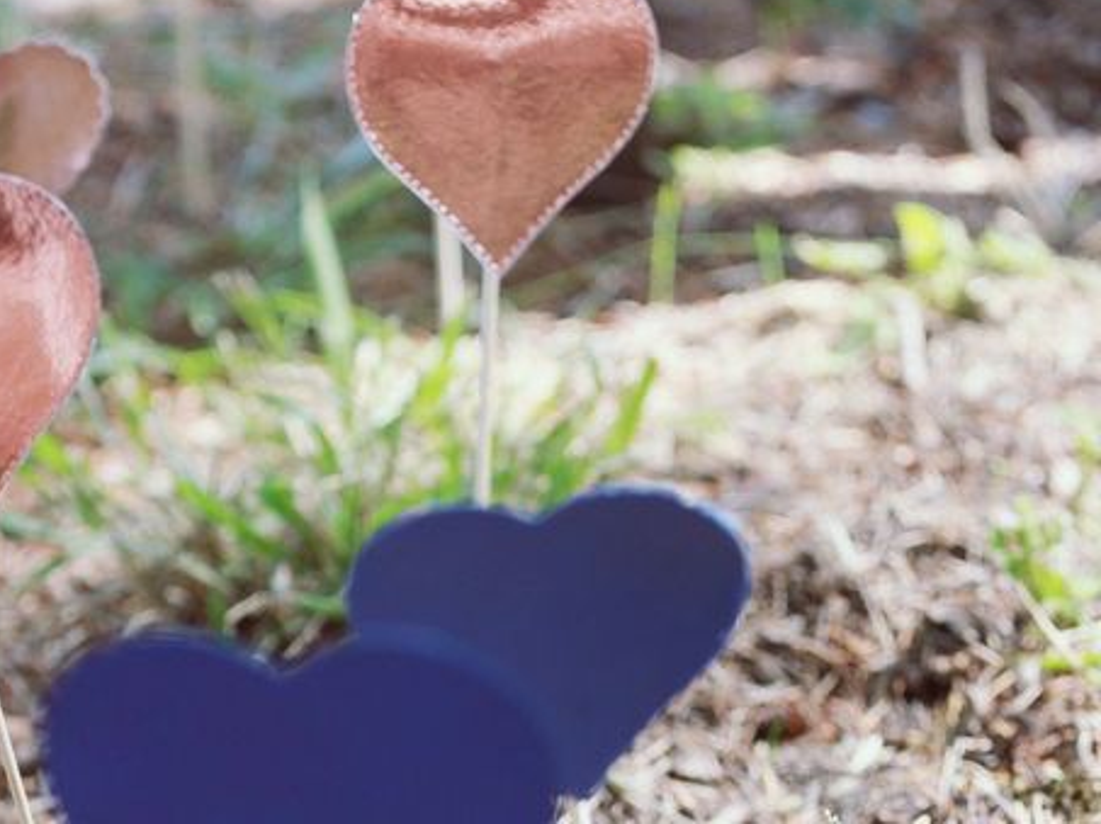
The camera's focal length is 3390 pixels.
(1) Planning a pinch grasp: is the blue heart cutout at pixel (x=567, y=604) narrower than the 0.2 metres finger gap?
Solution: Yep.
(2) will need to grip the white skewer stick at pixel (x=487, y=382), how wide is it
Solution: The white skewer stick at pixel (x=487, y=382): about 0.004 metres.
